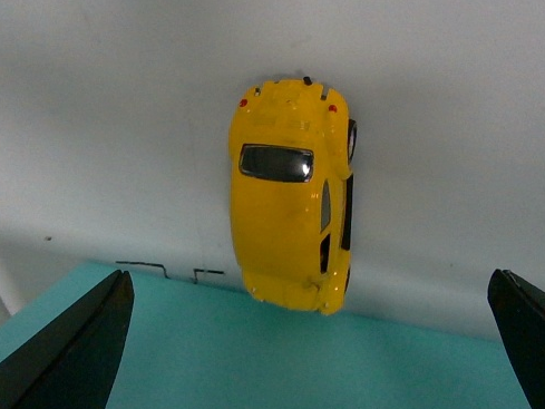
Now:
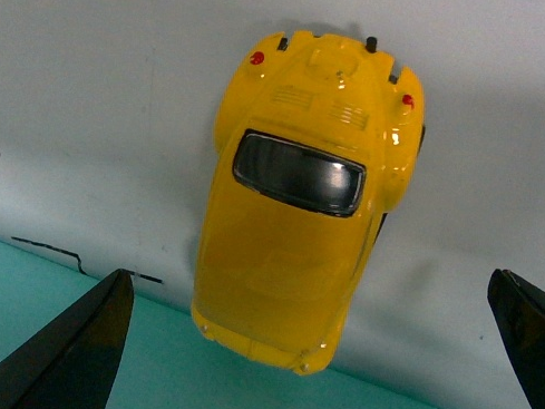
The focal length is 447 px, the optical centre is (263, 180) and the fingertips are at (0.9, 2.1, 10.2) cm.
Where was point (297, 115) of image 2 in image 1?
[268, 130]
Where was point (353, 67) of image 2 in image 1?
[297, 96]
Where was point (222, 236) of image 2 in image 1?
[243, 213]
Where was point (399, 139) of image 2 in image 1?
[334, 132]
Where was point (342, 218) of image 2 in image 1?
[305, 183]
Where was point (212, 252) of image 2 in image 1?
[238, 226]
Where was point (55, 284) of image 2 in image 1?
[146, 290]
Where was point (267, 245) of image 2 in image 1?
[269, 212]
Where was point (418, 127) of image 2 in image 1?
[344, 122]
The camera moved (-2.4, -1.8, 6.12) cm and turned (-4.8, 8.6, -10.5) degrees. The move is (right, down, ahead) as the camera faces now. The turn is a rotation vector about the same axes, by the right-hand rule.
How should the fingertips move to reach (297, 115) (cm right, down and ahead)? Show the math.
In image 1: (268, 130)
Lens distortion: small
Without the rotation = (268, 130) rotated by (4.8, -8.6, 10.5) degrees = (213, 87)
Shift in x = 213 - 297 = -84 px
Pixels from centre = 213 - 263 = -50 px
Depth = (focal length · move right - pixels from centre · move ahead) / shift = (447 · (-2.4) - (-50) · 6.12) / (-84) = (-1072.8 - (-306)) / (-84) = -766.8 / (-84) = 9.1 cm
Right of the camera = (x - centre x) · depth / focal length = (297 - 263) · 9.1 / 447 = 0.7 cm
Down from the camera = (y - centre y) · depth / focal length = (115 - 180) · 9.1 / 447 = -1.3 cm
From the fingertips = (right, down, depth) - fingertips = (0.7, -1.3, 9.1) - (0.9, 2.1, 10.2) = (-0.2, -3.4, -1.1) cm
Would closing now pinch that exact spot? no
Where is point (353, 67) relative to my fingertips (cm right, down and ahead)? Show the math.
In image 1: (297, 96)
Lens distortion: small
Without the rotation = (297, 96) rotated by (4.8, -8.6, 10.5) degrees = (249, 59)
Shift in x = 249 - 353 = -104 px
Pixels from centre = 249 - 263 = -14 px
Depth = (focal length · move right - pixels from centre · move ahead) / shift = (447 · (-2.4) - (-14) · 6.12) / (-104) = (-1072.8 - (-85.68)) / (-104) = -987.12 / (-104) = 9.5 cm
Right of the camera = (x - centre x) · depth / focal length = (353 - 263) · 9.5 / 447 = 1.9 cm
Down from the camera = (y - centre y) · depth / focal length = (67 - 180) · 9.5 / 447 = -2.4 cm
From the fingertips = (right, down, depth) - fingertips = (1.9, -2.4, 9.5) - (0.9, 2.1, 10.2) = (1.0, -4.5, -0.7) cm
Would closing now pinch that exact spot? no
